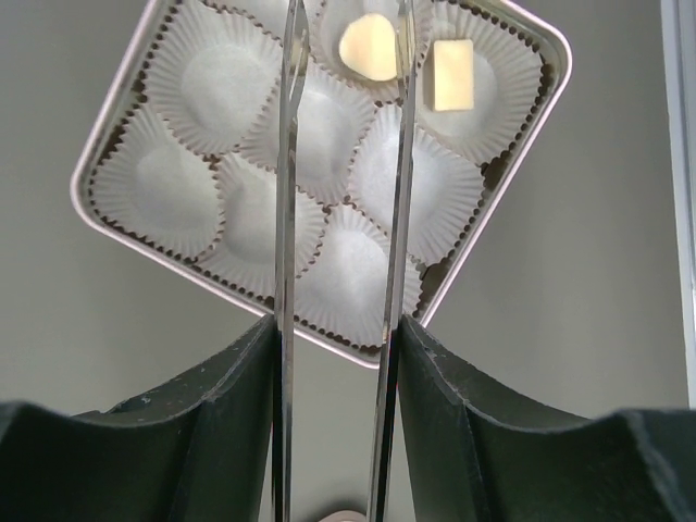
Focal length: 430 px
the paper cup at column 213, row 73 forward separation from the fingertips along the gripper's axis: 5.3 inches
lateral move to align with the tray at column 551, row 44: 4.0 inches right
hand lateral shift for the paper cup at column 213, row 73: 2.6 inches left
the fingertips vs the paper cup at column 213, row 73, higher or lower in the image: lower
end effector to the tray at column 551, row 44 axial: 5.1 inches
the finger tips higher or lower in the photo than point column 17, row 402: higher
